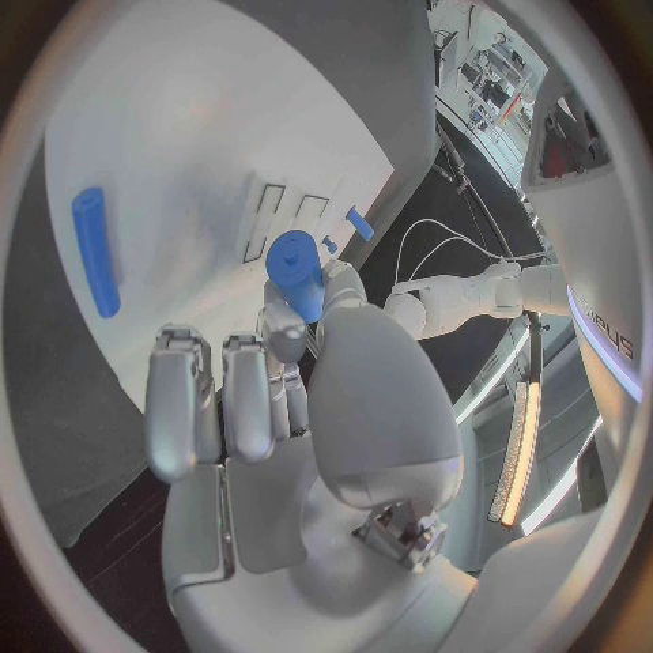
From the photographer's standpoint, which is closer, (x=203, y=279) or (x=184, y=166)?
(x=184, y=166)

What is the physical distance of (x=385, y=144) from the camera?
0.183 metres

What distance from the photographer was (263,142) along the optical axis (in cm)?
8.4

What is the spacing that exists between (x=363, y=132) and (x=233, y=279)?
17.1 cm

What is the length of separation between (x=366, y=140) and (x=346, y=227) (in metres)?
0.131

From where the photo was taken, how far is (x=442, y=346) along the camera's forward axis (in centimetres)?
92.8

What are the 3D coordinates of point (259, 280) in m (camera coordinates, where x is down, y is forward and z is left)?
(-0.038, 0.190, 0.065)

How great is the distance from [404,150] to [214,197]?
30.8cm

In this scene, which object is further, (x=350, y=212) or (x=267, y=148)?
(x=350, y=212)

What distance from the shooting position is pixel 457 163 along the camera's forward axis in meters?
0.435

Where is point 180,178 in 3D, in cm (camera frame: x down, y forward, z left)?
(-5.7, 6.3, 6.8)

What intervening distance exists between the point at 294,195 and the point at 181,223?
0.078 m

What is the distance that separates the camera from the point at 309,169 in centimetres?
13.0

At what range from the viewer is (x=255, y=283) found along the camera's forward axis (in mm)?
187

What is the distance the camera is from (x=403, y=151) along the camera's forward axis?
0.234 meters

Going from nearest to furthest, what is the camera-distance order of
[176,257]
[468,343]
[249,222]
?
1. [176,257]
2. [249,222]
3. [468,343]

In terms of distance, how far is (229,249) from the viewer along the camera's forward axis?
12.4cm
